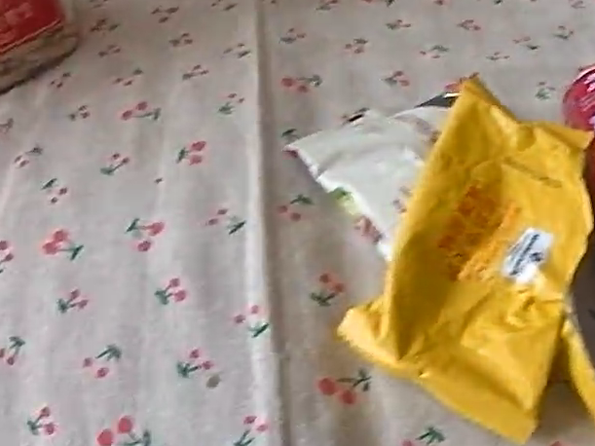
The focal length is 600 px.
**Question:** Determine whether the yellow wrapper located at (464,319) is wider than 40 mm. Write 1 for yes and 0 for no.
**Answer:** 1

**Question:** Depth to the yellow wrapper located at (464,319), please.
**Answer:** Around 20.3 cm.

